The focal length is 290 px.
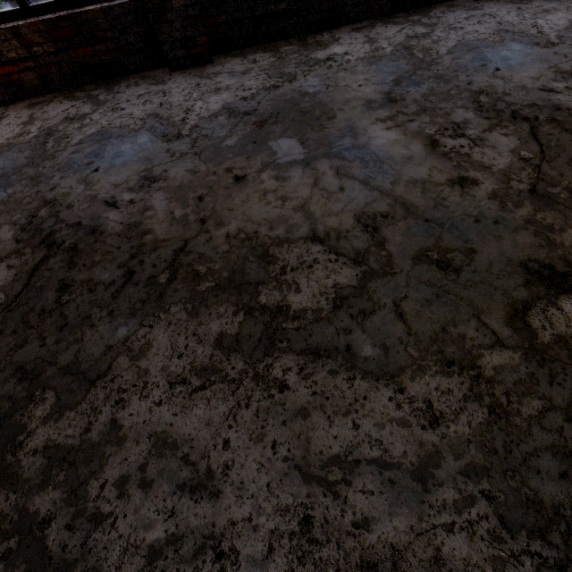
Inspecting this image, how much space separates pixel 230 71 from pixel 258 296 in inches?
133

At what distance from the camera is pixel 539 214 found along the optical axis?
2.17 metres

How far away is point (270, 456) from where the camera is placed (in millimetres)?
1534

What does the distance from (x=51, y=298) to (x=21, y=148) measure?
232 cm

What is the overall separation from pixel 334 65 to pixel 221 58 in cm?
160

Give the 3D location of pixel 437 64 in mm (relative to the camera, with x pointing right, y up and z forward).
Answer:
(1787, 2609, 3373)

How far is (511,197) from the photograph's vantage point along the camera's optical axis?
2277 mm

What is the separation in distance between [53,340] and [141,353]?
0.68 m

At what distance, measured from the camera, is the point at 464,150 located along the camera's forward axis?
2.60 m

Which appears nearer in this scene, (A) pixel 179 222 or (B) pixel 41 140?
(A) pixel 179 222

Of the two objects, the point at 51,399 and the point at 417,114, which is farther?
the point at 417,114

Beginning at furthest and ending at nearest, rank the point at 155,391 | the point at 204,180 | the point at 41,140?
the point at 41,140 → the point at 204,180 → the point at 155,391

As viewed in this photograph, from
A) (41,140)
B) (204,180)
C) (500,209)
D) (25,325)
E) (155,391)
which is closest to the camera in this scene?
(155,391)

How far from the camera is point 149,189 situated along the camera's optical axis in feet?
8.89

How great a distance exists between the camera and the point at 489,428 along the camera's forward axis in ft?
4.95

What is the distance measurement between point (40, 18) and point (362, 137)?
397 centimetres

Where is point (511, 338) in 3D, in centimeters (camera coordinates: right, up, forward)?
(137, -32, 173)

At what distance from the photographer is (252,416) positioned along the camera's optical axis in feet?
5.38

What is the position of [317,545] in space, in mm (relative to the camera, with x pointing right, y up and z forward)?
(148, -1214, 1337)

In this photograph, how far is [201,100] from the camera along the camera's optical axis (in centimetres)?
344

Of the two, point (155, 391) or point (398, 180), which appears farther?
point (398, 180)

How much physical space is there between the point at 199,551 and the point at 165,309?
4.48 feet

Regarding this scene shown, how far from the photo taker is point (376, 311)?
189cm
